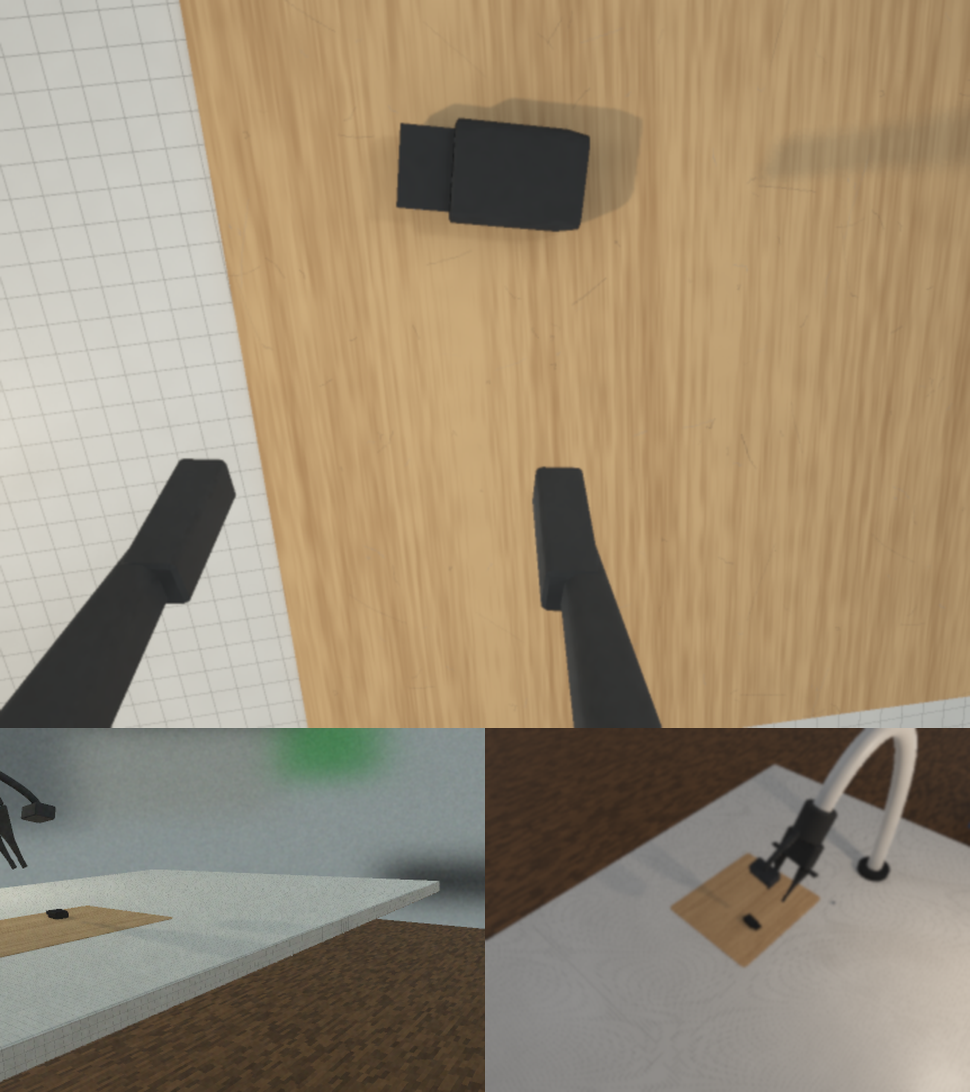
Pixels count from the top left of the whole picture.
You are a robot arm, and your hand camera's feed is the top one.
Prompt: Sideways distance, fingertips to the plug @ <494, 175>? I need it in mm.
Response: 17 mm to the right

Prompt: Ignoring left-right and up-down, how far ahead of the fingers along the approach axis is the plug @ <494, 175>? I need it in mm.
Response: 94 mm

